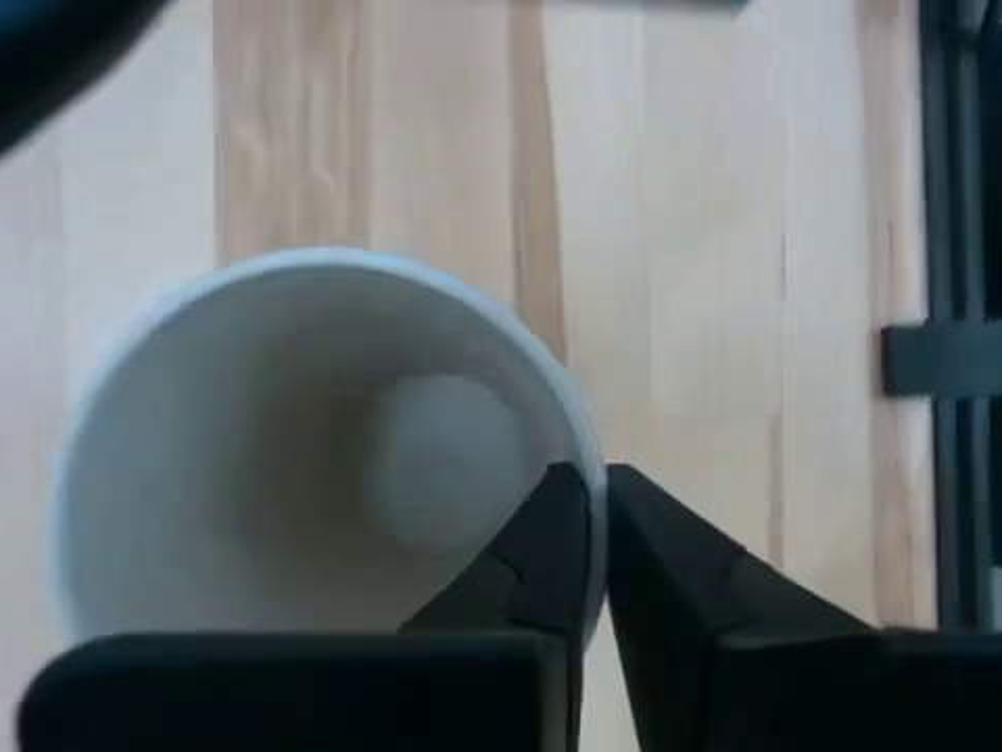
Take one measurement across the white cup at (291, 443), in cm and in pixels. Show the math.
True size ≈ 7.4 cm
Opposite edges: (65, 444), (593, 442)
Size in pixels = √((593 − 65)² + (444 − 442)²) = 528 px
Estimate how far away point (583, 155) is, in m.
0.231
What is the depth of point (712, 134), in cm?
24.0
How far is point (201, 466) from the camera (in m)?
0.121
